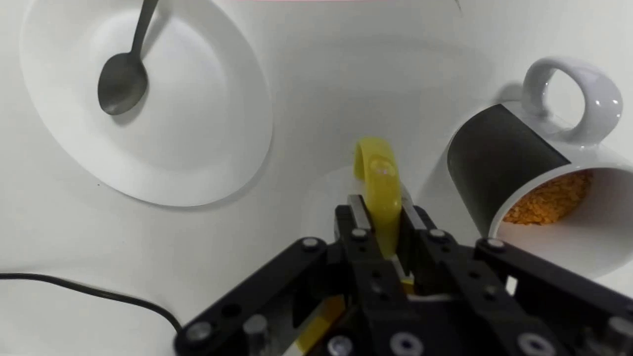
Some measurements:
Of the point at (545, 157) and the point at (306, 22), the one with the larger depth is the point at (306, 22).
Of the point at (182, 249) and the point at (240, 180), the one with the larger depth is the point at (182, 249).
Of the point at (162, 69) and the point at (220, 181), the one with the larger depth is the point at (220, 181).
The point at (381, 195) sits 154mm from the camera.
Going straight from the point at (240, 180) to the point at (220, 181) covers 21mm.
